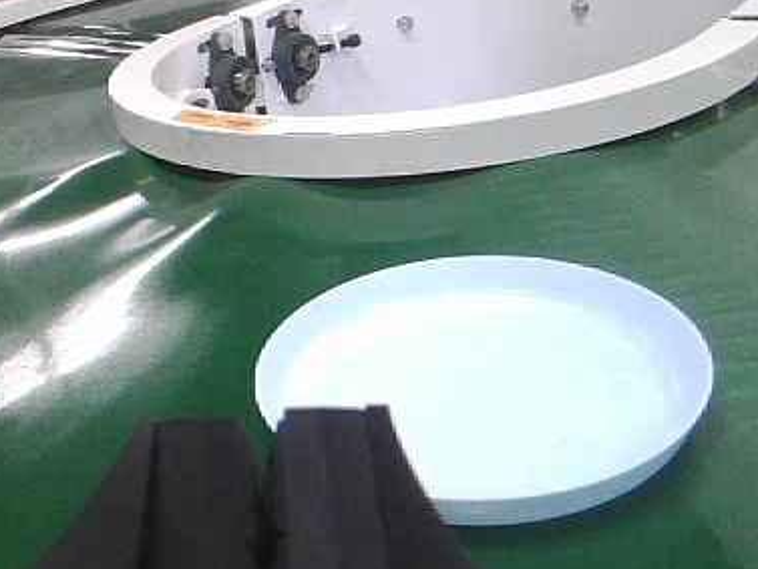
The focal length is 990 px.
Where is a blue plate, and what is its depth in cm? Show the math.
Position in the image: (485, 378)
Opposite edges: (256, 391), (712, 391)
Span in pixels = 712 - 256 = 456 px
Real span ≈ 17.9 cm
Depth = focal length * real span / span in pixels = 990 * 17.9 / 456 = 38.9 cm
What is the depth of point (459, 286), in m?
0.49
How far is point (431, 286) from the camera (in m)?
0.49
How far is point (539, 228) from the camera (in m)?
0.56
